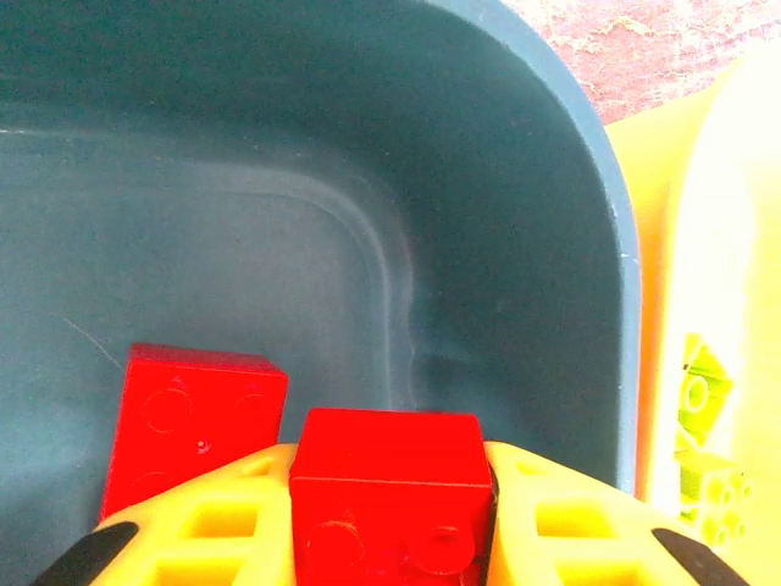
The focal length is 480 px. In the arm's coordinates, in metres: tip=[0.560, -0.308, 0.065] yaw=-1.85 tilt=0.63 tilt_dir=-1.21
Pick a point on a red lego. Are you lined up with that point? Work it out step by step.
Red lego: pixel (391, 470)
Where the gripper would land if lowered vertically: (316, 413)
Error right in the picture ≈ -0.010 m, after correcting for the viewing angle (in raw pixels, the point is right of the landing spot)
Error up in the picture ≈ 0.011 m, after correcting for the viewing angle (in raw pixels, the point is below the landing spot)
Picture right, in the arm's axes = (cos(yaw), sin(yaw)) = (cos(-1.85), sin(-1.85)) = (-0.276, -0.961)
Picture up, in the arm's axes = (-sin(yaw), cos(yaw)) = (0.961, -0.276)
Move = error right * picture right + error up * picture up = -0.010 * (-0.276, -0.961) + 0.011 * (0.961, -0.276) = (0.013, 0.007) m
Goal = tip + move = (0.560, -0.308) + (0.013, 0.007) = (0.573, -0.301) m
Length of the move = sqrt(0.013^2 + 0.007^2) = 0.015 m
Lined up (within 0.02 m)? 0.015 < 0.02, so yes
